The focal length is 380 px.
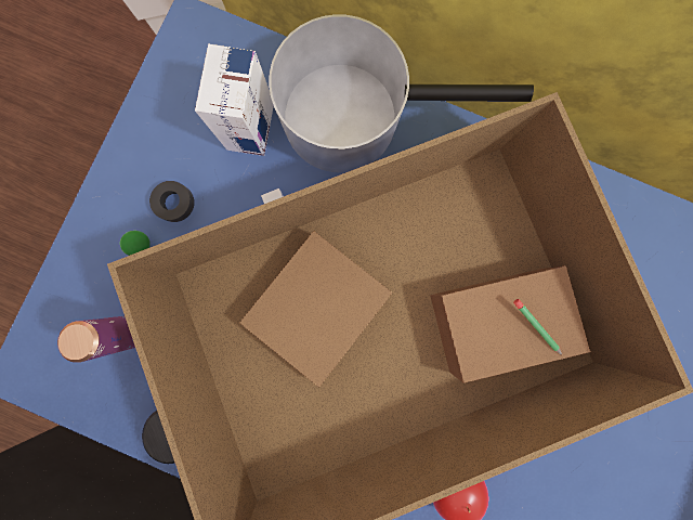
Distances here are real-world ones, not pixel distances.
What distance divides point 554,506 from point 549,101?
2.001ft

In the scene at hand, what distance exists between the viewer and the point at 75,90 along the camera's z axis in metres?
1.632

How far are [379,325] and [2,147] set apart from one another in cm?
190.8

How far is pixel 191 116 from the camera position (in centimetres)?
64.9

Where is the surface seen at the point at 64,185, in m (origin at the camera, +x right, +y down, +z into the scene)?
(-1.195, -0.314, 1.596)

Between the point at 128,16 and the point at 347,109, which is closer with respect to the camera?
the point at 347,109

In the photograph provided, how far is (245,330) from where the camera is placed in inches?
24.23

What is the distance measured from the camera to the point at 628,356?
0.527 metres

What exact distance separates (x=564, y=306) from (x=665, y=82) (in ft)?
1.211

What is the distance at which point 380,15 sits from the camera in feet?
2.198

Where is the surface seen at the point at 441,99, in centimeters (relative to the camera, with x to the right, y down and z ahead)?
(13.5, -22.9, 53.5)

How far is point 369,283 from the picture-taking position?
576 mm

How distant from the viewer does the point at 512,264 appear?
62.8 cm

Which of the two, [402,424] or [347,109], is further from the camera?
[347,109]

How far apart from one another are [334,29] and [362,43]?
1.94 inches

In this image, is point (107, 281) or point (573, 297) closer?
point (573, 297)

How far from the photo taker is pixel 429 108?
653 mm
